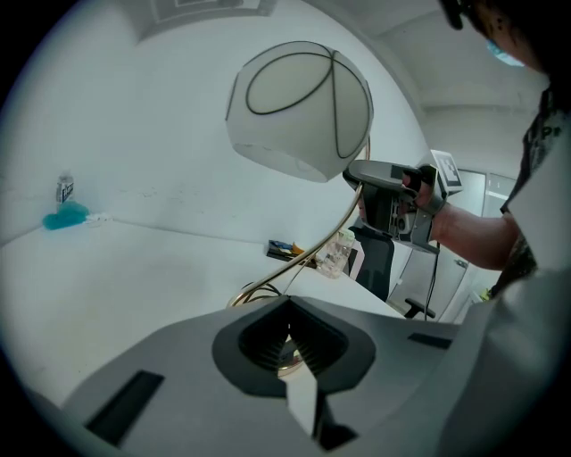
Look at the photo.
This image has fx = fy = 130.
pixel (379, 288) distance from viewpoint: 81.1 cm
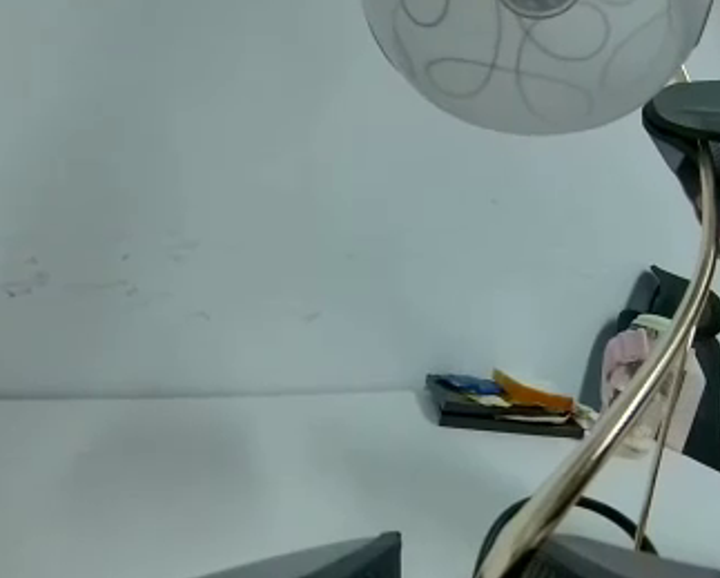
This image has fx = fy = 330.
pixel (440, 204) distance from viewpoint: 49.3 cm
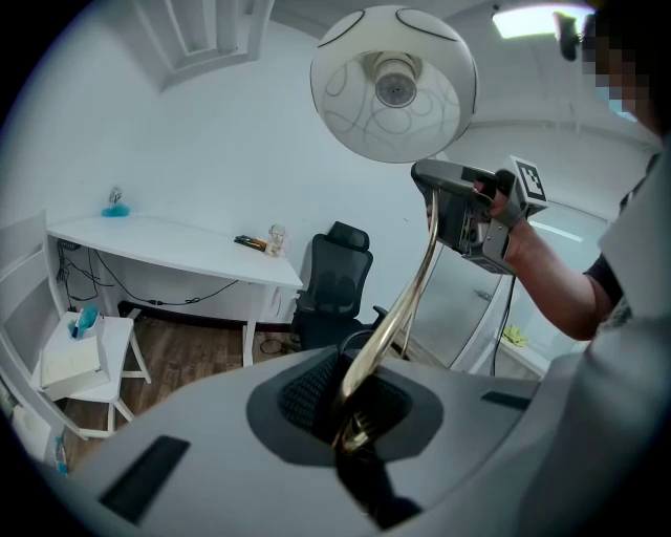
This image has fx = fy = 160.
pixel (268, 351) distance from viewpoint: 112.3 cm
